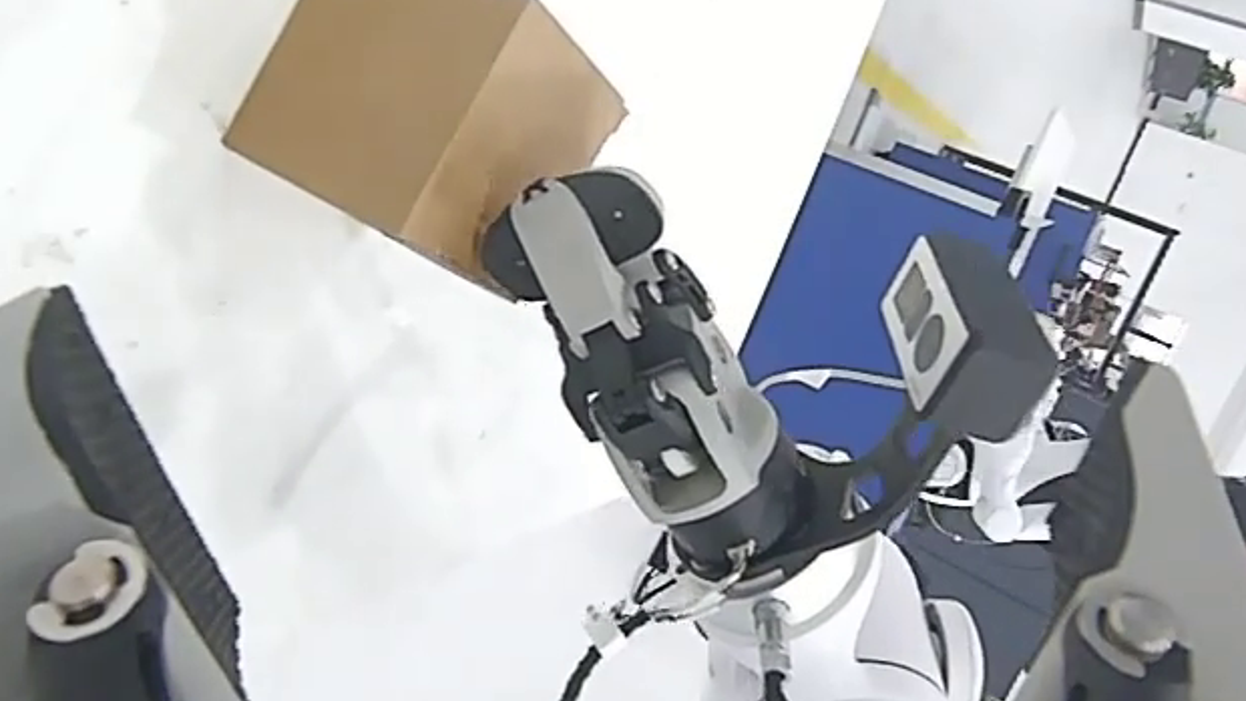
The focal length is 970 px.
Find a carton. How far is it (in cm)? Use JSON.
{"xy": [384, 85], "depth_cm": 28.8}
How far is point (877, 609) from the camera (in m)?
0.397
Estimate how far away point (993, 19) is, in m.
4.196
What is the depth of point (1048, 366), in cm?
26.9
